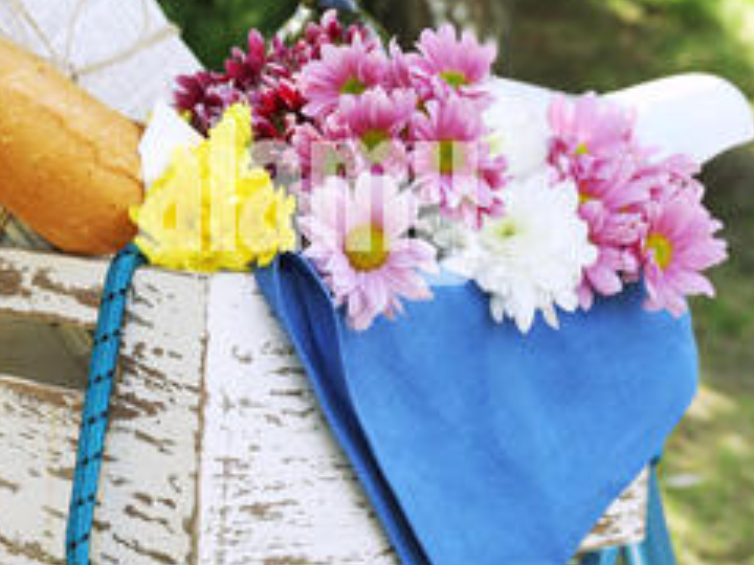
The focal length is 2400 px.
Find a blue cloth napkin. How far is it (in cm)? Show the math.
Location: (488, 431)
Endpoints: (262, 290), (629, 481)
Apparent size = √((629 - 262)² + (481 - 290)²) = 414 px
Physical size ≈ 19.9 cm
Depth = focal length × physical size / apparent size = 2400 × 19.9 / 414 = 115.4 cm
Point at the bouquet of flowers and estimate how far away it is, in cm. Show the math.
Location: (444, 180)
Endpoints: (174, 98), (721, 249)
Apparent size = √((721 - 174)² + (249 - 98)²) = 567 px
Physical size ≈ 26.5 cm
Depth = focal length × physical size / apparent size = 2400 × 26.5 / 567 = 112.2 cm
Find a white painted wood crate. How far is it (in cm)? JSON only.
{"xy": [168, 456], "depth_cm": 107.6}
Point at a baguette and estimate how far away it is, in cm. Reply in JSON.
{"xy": [17, 133], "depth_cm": 106.3}
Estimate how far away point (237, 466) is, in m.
1.07
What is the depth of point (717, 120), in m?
1.25
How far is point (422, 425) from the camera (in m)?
1.13
